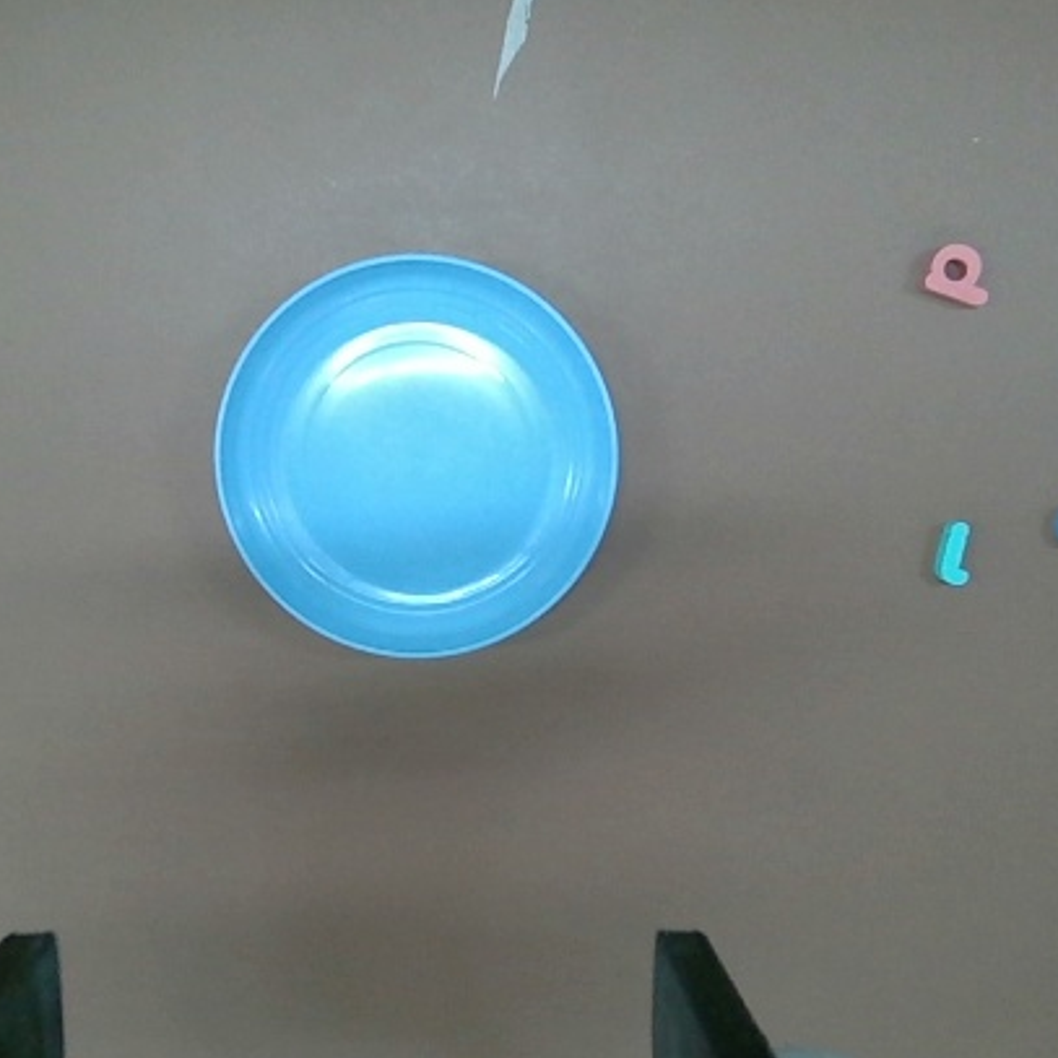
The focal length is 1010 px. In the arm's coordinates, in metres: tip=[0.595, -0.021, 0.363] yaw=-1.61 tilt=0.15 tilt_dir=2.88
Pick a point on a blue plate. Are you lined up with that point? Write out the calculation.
Blue plate: at (417, 456)
Spot straight below the gripper: (425, 532)
Error right in the image ≈ -0.003 m
Error up in the image ≈ 0.038 m
Image right, in the arm's axes = (cos(yaw), sin(yaw)) = (cos(-1.61), sin(-1.61)) = (-0.039, -0.999)
Image up, in the arm's axes = (-sin(yaw), cos(yaw)) = (0.999, -0.039)
Move = error right * image right + error up * image up = -0.003 * (-0.039, -0.999) + 0.038 * (0.999, -0.039) = (0.038, 0.002) m
Goal = tip + move = (0.595, -0.021) + (0.038, 0.002) = (0.633, -0.019) m
Distance to move = sqrt(0.038^2 + 0.002^2) = 0.038 m
Lined up (within 0.02 m)? 0.038 >= 0.02, so no
